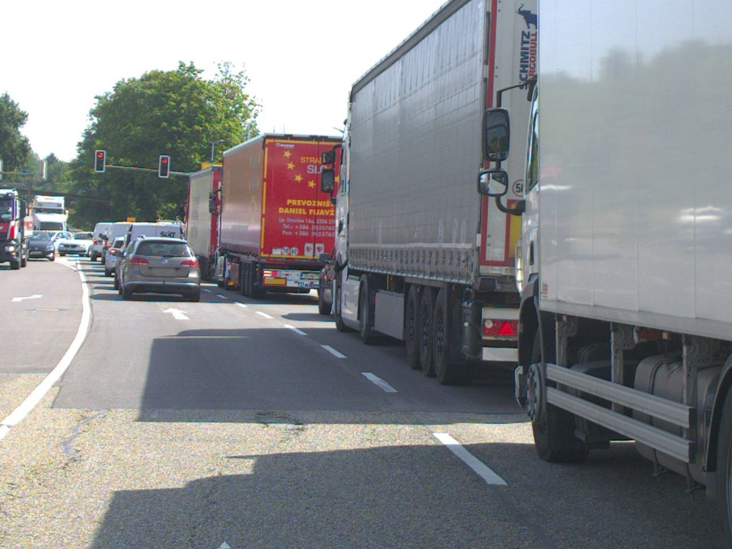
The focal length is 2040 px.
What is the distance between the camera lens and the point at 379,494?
12439mm

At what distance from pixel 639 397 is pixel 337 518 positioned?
178 cm

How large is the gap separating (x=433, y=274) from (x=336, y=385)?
248 centimetres

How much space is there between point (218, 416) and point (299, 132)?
30.8 m

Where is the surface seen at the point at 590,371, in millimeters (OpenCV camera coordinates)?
(1461, 627, 13354)

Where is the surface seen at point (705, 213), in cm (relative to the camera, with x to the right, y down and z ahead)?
(158, -28, 953)

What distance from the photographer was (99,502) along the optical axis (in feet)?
38.5

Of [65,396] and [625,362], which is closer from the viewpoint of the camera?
[625,362]

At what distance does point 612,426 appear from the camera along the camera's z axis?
11.9 m

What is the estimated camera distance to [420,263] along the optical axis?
2454cm

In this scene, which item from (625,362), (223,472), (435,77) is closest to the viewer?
(625,362)

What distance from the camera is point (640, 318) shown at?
36.1 ft

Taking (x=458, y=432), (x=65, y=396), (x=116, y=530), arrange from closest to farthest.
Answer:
(x=116, y=530) → (x=458, y=432) → (x=65, y=396)

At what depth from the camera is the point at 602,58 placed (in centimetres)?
1207

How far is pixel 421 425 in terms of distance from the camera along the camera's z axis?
17079mm

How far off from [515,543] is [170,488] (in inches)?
110

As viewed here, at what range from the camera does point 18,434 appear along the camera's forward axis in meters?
15.5

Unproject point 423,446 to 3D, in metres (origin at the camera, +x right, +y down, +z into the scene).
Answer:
(0.44, 1.29, 15.36)

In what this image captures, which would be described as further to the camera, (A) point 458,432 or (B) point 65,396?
(B) point 65,396

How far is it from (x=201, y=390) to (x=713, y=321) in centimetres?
1137

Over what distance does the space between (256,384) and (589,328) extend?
8.21 metres

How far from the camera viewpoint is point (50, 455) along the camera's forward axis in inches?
557

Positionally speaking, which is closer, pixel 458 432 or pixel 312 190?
pixel 458 432
